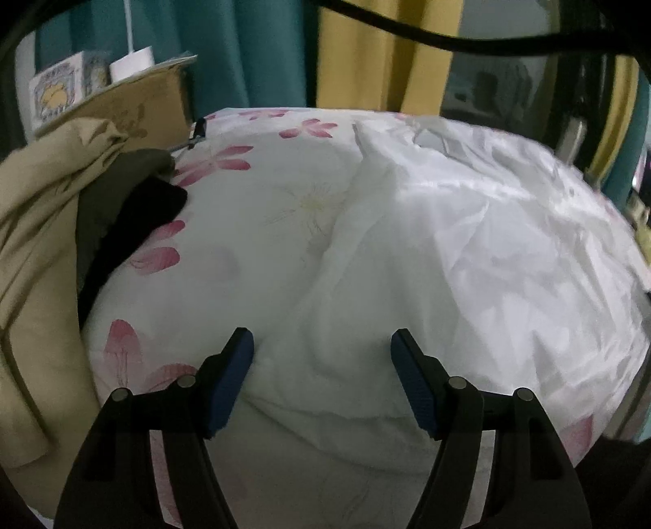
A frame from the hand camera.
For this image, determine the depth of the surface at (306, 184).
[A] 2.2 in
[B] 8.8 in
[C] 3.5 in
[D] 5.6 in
B
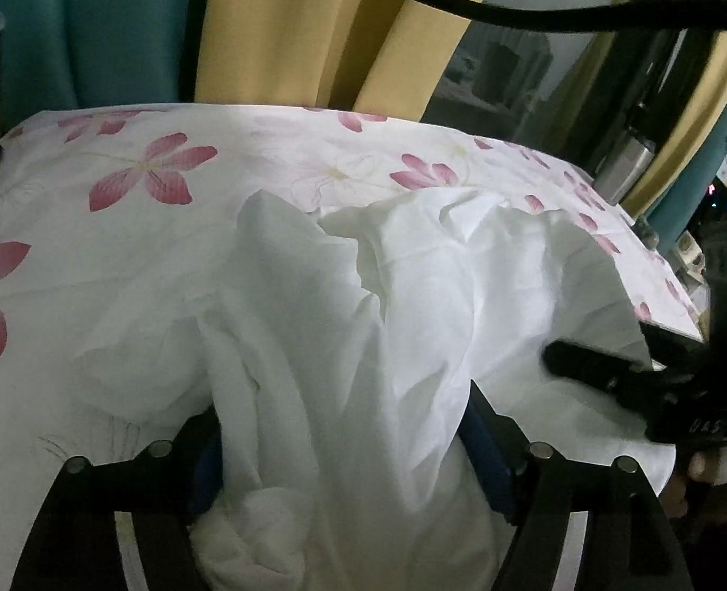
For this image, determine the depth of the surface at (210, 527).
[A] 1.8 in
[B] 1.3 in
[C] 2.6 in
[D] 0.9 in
C
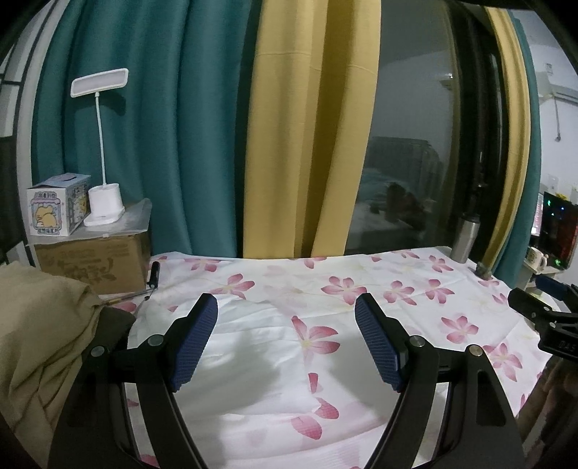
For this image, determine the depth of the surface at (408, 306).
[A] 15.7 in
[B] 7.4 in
A
